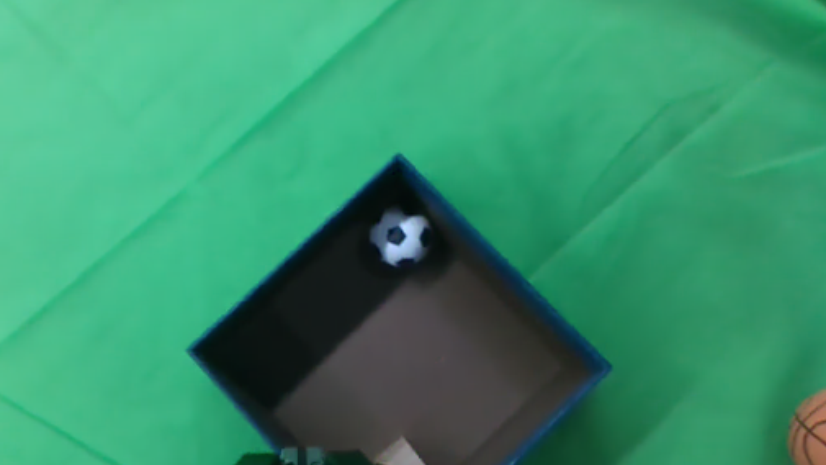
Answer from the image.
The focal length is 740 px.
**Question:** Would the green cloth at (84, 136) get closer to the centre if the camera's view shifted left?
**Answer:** yes

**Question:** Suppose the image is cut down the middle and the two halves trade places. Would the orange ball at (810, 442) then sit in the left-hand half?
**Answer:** yes

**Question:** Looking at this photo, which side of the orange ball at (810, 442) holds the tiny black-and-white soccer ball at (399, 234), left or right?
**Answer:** left

